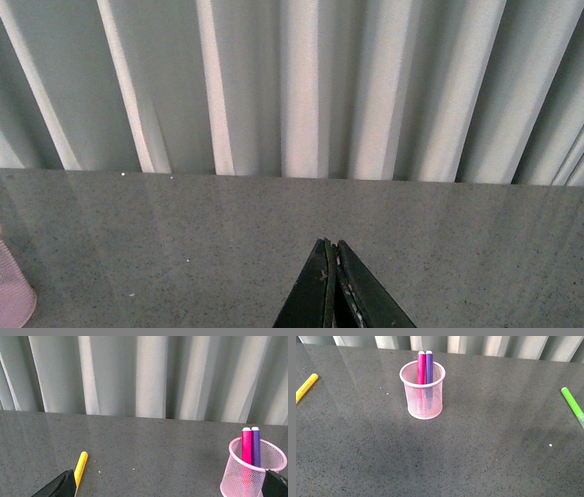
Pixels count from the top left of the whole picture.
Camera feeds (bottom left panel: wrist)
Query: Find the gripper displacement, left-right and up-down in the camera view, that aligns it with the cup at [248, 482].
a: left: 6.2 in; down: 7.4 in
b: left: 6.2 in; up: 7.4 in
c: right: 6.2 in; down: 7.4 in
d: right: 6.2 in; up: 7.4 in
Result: c
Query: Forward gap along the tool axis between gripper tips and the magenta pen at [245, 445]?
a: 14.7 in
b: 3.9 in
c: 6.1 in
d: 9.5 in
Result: d
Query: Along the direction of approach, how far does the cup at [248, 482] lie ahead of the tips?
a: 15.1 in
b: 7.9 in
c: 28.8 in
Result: b
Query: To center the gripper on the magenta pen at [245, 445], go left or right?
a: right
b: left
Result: a
